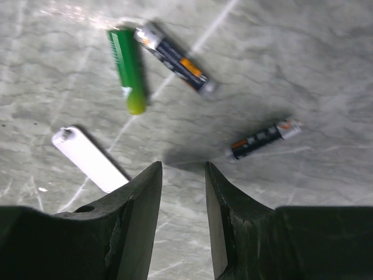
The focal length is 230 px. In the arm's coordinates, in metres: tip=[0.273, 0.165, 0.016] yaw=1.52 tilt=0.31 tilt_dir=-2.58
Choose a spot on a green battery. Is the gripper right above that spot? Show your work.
Green battery: pixel (127, 69)
Where the gripper would land: (184, 162)
Gap right in the picture ≈ -0.024 m
Gap up in the picture ≈ 0.065 m
Picture right, in the arm's axes = (cos(yaw), sin(yaw)) = (cos(1.52), sin(1.52)) = (0.051, 0.999)
Picture up, in the arm's axes = (-sin(yaw), cos(yaw)) = (-0.999, 0.051)
Move = gap right * picture right + gap up * picture up = -0.024 * (0.051, 0.999) + 0.065 * (-0.999, 0.051) = (-0.066, -0.021) m
Goal = tip + move = (0.273, 0.165) + (-0.066, -0.021) = (0.207, 0.144) m
Distance to move = sqrt((-0.066)^2 + (-0.021)^2) = 0.069 m
Lined up (within 0.02 m)? 0.069 >= 0.02, so no
